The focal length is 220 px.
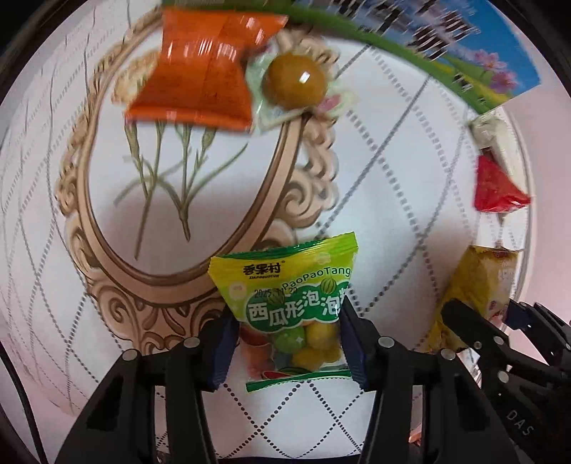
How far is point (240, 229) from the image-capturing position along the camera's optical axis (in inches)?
4.50

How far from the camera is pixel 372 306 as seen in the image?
0.415 feet

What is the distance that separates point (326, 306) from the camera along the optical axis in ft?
0.29

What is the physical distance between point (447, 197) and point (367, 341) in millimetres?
127

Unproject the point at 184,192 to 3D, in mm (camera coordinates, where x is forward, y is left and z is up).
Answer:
(107, 57, 27)

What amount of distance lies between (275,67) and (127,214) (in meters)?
0.12

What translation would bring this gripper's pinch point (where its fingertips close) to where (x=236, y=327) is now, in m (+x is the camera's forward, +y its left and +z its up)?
(-0.038, 0.024, -0.004)

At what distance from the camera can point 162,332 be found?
4.09 inches

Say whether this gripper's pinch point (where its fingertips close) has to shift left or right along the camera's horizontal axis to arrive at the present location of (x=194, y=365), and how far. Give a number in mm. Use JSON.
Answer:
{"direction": "left", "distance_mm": 33}

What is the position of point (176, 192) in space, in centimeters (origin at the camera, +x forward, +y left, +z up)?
(10.6, 6.2, 2.8)

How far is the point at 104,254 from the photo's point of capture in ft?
0.32

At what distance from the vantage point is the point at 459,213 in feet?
0.43

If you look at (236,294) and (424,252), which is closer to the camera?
(236,294)

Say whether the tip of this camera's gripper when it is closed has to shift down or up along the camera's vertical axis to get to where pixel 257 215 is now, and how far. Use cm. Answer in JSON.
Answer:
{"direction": "up", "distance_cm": 4.9}

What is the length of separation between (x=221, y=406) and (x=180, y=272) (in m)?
0.10

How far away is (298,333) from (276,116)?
118 millimetres

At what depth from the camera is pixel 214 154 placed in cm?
11.0

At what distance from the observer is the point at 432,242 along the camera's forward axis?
5.11 inches

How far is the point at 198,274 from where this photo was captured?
0.11m

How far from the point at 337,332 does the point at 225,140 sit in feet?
0.38

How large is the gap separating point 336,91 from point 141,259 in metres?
0.16

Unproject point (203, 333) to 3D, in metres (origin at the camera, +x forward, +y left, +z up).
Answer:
(0.078, 0.035, -0.037)

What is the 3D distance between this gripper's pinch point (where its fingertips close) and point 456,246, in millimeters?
134

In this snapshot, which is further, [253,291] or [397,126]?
[397,126]

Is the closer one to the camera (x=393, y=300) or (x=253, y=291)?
(x=253, y=291)
